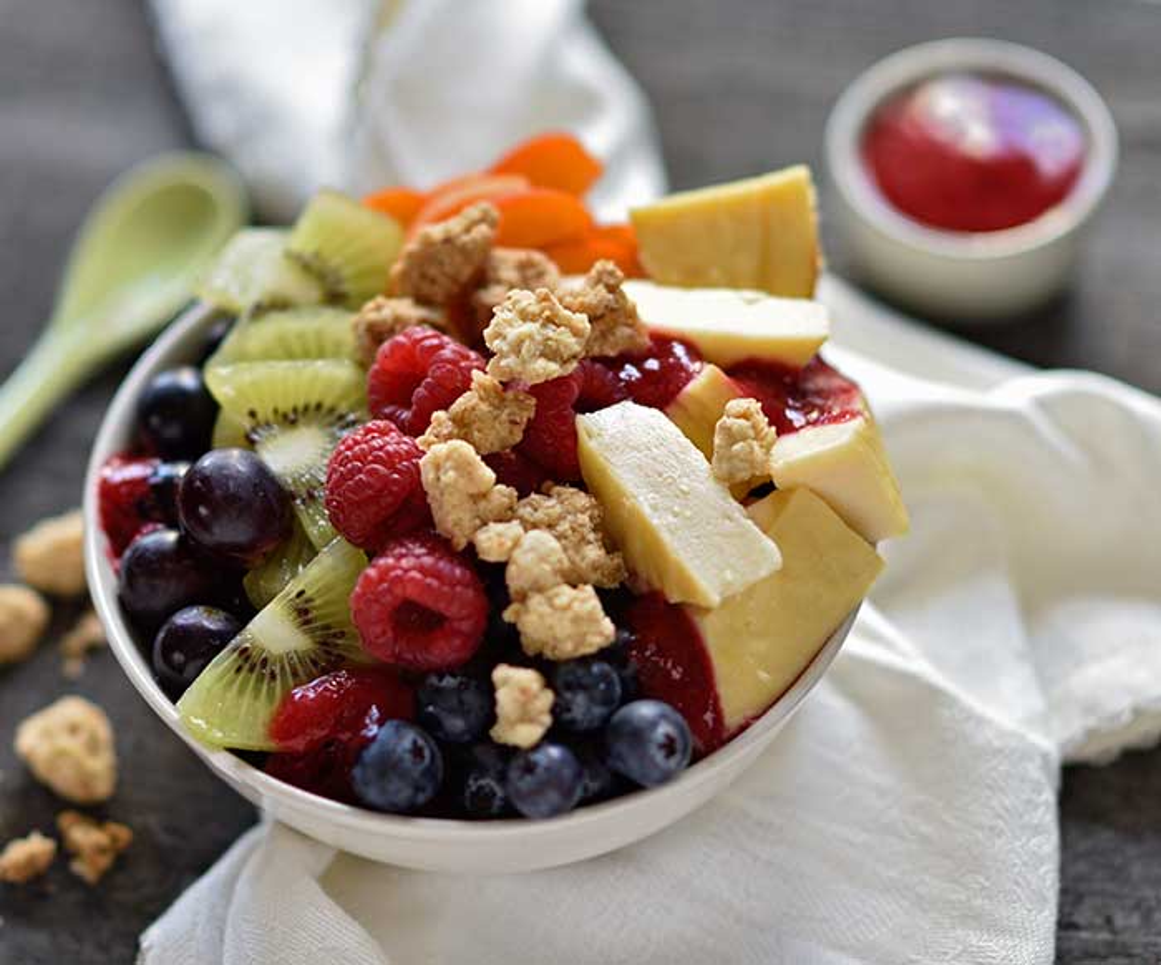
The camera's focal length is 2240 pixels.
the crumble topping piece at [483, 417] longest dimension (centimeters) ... 2
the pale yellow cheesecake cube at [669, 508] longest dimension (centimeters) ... 4
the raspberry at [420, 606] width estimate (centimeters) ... 2
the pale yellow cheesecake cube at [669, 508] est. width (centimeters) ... 2
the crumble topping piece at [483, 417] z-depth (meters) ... 0.35
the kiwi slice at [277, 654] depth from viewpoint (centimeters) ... 36
